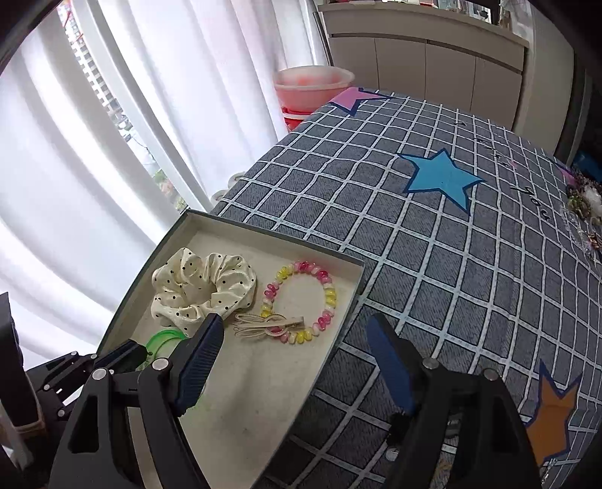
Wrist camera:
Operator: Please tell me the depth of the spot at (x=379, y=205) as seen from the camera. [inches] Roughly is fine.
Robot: 10 in
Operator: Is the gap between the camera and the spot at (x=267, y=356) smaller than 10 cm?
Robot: no
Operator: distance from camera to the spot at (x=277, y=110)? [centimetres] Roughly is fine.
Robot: 87 cm
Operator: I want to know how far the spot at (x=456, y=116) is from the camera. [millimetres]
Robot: 347 mm
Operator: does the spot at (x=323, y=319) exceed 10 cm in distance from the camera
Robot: yes
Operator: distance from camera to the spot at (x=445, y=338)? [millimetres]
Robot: 152 mm
